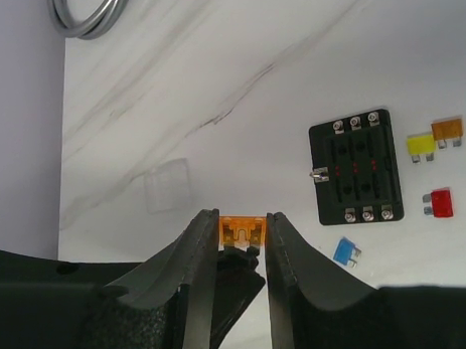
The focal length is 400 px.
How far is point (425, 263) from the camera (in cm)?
28.3
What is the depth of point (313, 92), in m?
0.344
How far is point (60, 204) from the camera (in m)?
0.689
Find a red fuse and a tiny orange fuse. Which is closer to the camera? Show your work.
Red fuse: at (438, 202), depth ≈ 27.5 cm
Tiny orange fuse: at (239, 230), depth ≈ 14.9 cm
Depths: 14.9 < 27.5
Answer: tiny orange fuse
